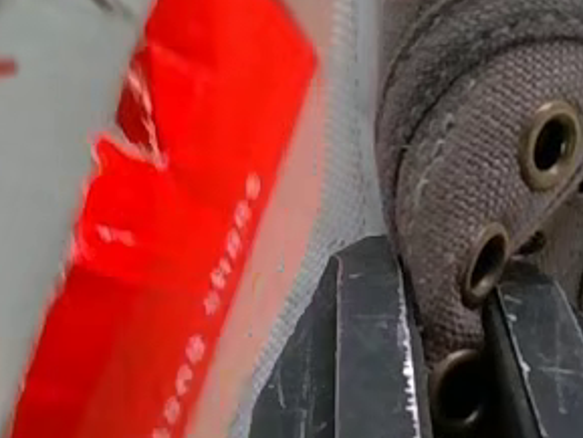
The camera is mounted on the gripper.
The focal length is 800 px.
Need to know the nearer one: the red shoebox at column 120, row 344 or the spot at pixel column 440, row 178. spot at pixel column 440, row 178
